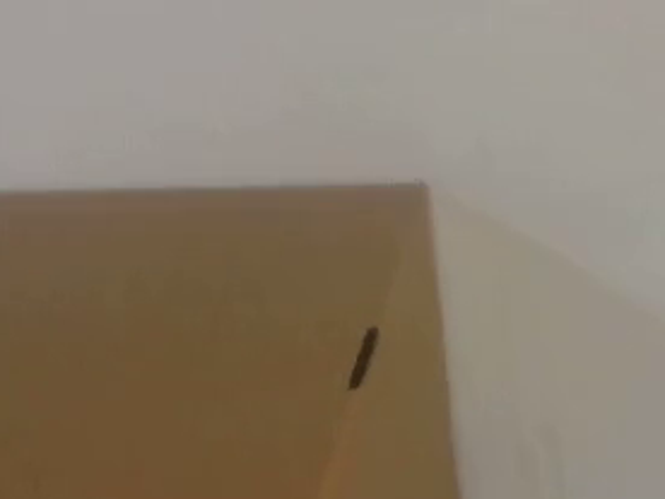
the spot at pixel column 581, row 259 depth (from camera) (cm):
65
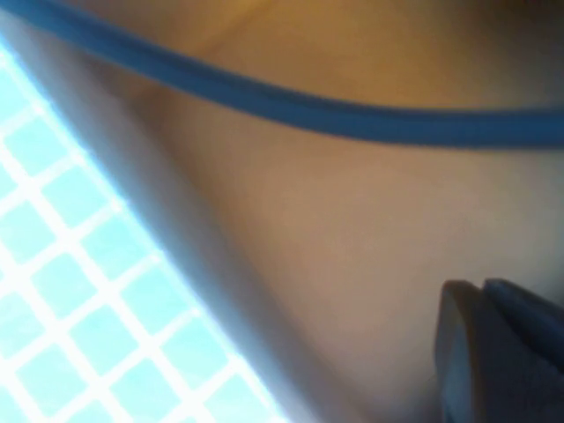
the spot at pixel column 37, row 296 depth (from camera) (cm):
37
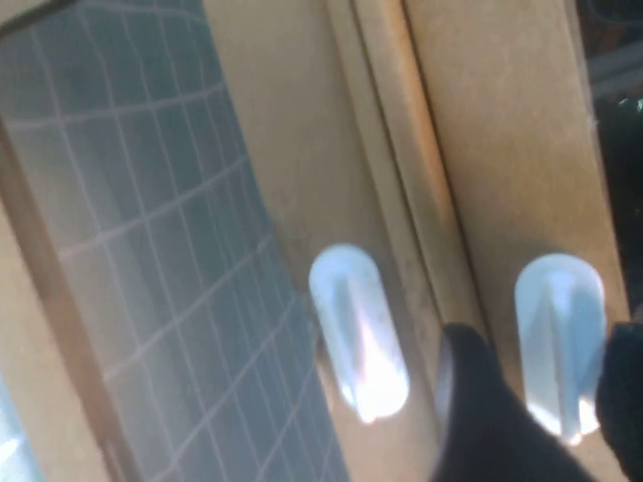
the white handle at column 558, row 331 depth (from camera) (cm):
12
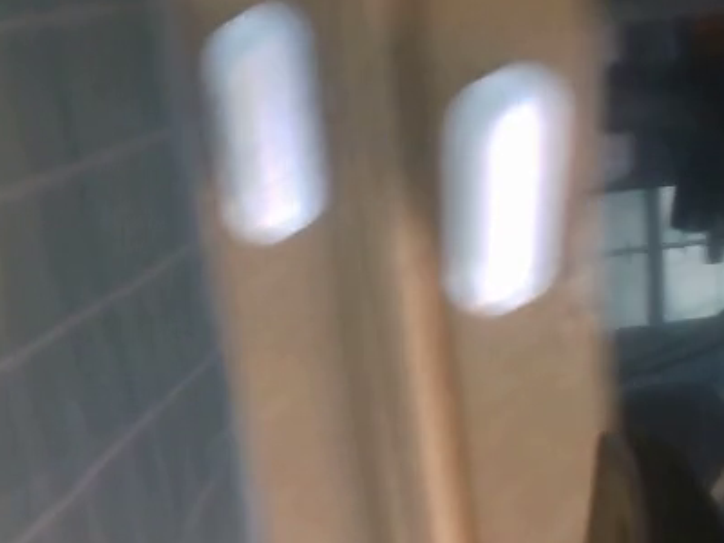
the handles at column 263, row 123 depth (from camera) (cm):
19
